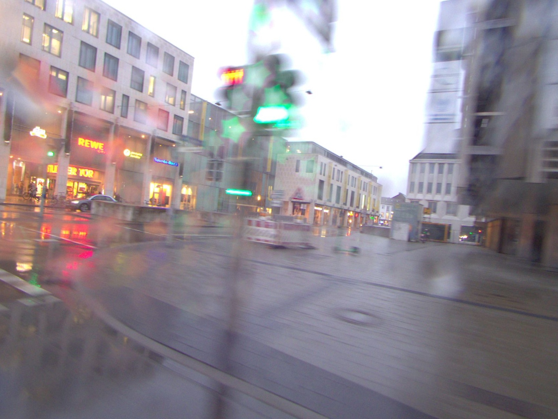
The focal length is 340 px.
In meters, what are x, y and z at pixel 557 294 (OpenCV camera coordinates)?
(7.59, 2.23, 9.29)

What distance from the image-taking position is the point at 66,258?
24.9ft

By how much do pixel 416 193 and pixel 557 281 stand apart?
5068 cm

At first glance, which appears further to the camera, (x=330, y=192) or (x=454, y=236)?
(x=330, y=192)

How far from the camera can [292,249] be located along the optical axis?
1446 centimetres

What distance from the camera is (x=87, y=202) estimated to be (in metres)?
26.0

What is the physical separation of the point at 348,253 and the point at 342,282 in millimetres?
7224

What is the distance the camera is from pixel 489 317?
20.3ft

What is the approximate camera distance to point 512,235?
2922cm

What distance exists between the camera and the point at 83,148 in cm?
3977

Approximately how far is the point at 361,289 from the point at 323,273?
1.52 m

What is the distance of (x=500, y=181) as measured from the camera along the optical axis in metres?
11.4

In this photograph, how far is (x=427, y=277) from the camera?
9.93 metres

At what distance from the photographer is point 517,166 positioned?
1042 centimetres

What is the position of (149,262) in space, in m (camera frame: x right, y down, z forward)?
(-3.07, 1.21, 8.13)

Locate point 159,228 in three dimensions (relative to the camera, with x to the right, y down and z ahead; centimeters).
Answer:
(-669, 106, 1935)

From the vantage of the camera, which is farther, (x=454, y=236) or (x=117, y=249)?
(x=454, y=236)

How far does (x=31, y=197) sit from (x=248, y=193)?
33.5m

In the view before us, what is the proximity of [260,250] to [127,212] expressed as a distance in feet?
27.3

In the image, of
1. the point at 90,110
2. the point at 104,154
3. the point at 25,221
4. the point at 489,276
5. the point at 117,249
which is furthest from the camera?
the point at 104,154

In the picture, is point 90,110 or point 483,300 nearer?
point 483,300

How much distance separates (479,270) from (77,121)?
41611 millimetres

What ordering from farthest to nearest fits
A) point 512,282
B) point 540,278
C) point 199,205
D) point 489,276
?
point 199,205, point 540,278, point 489,276, point 512,282
